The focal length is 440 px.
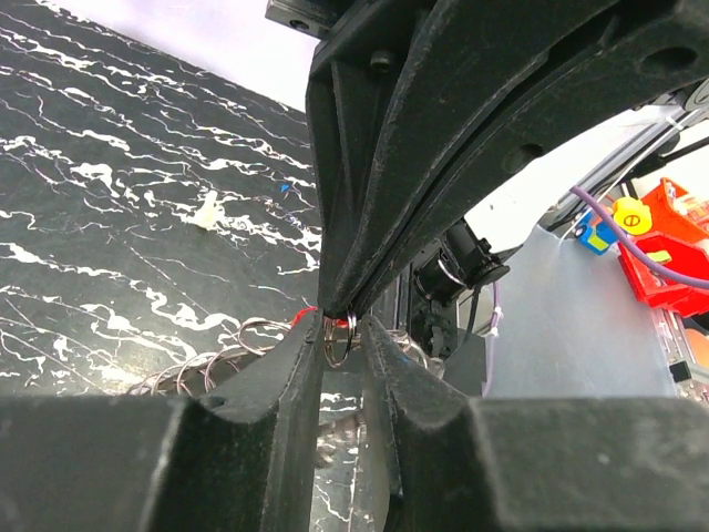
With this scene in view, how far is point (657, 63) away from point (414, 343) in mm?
474

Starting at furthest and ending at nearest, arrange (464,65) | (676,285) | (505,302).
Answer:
(676,285)
(505,302)
(464,65)

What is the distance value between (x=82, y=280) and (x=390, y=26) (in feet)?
1.36

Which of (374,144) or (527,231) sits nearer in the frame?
(374,144)

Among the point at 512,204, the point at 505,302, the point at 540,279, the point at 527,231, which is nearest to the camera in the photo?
the point at 512,204

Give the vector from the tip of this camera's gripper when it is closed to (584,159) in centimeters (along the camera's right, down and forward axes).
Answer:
(20.1, -11.1, 21.1)

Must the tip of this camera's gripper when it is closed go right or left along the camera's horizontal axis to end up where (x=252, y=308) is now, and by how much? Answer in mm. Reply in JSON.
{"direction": "left", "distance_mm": 100}

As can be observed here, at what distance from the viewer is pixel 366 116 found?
12.4cm

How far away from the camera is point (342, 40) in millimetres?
111

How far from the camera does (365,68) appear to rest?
0.12 m

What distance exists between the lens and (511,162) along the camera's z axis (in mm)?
103

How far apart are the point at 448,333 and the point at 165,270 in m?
0.34

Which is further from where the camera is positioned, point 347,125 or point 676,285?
point 676,285

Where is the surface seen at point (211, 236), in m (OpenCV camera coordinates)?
(-0.155, -0.038, 0.495)

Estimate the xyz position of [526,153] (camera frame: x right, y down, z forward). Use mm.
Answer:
(42, -27, 101)

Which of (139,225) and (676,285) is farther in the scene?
(676,285)

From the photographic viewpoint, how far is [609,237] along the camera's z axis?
2.517 feet

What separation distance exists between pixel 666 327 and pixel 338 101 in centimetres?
89.0

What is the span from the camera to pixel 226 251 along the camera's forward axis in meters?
0.49

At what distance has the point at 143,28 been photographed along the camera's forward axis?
634 mm

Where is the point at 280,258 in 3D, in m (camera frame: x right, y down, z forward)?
(-0.078, -0.013, 0.518)

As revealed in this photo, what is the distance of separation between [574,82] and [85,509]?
9.4 cm

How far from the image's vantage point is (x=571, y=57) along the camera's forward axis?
0.08 metres

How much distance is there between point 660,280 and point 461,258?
0.56 m

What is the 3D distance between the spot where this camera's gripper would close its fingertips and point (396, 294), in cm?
41.4

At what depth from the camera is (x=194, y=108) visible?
59.5 centimetres

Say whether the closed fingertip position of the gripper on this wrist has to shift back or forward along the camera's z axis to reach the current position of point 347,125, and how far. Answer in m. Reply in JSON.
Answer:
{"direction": "back", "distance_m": 0.027}
